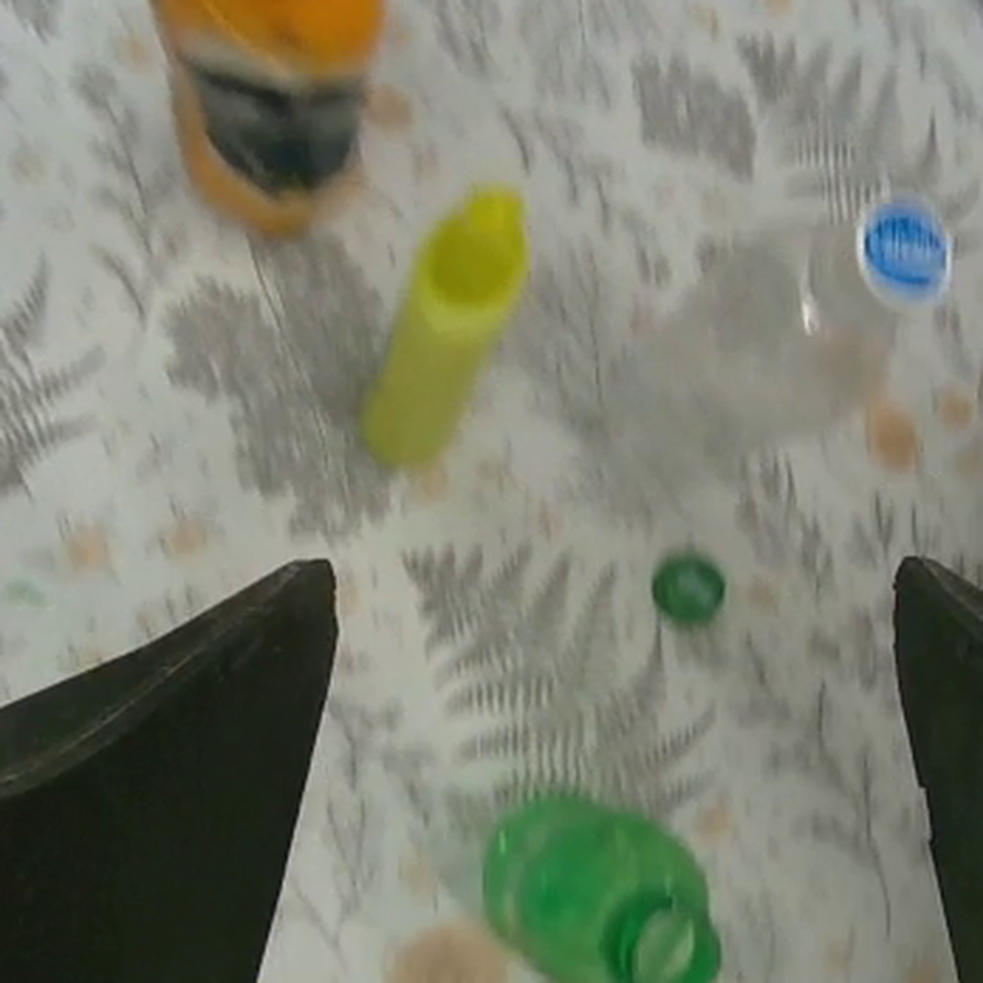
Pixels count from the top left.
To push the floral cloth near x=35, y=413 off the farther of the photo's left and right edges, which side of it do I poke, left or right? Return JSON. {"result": "left"}
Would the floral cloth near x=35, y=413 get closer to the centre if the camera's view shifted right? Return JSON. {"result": "no"}
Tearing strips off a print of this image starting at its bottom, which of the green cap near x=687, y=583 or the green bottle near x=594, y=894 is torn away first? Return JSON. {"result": "the green bottle"}
